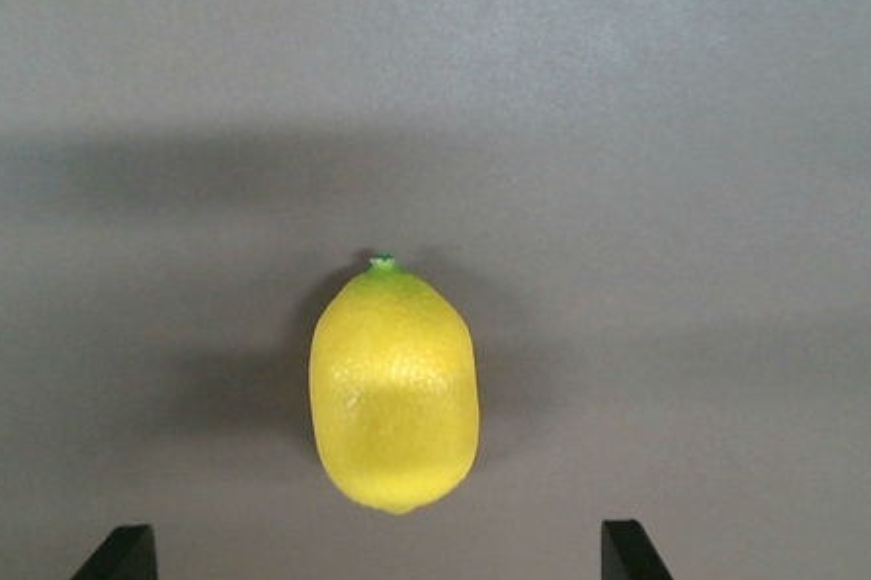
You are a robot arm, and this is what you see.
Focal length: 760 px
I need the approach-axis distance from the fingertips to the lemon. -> Around 76 millimetres forward.
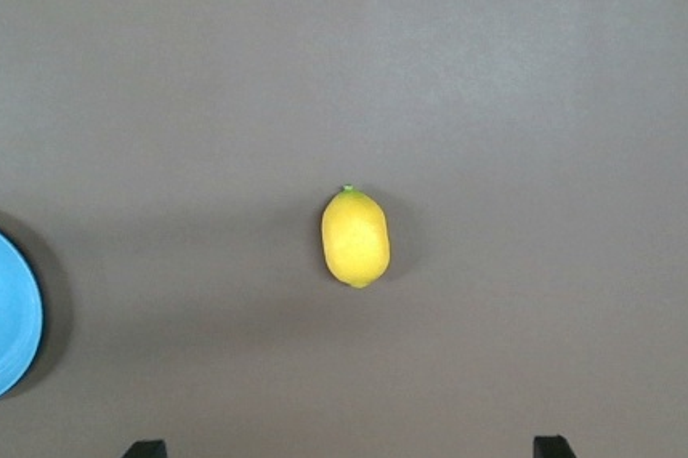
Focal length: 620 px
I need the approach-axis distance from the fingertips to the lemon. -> Around 372 millimetres forward.
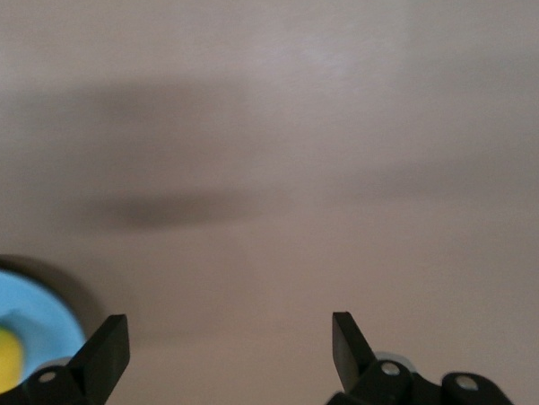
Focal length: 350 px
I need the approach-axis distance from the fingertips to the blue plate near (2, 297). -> Around 184 millimetres forward.
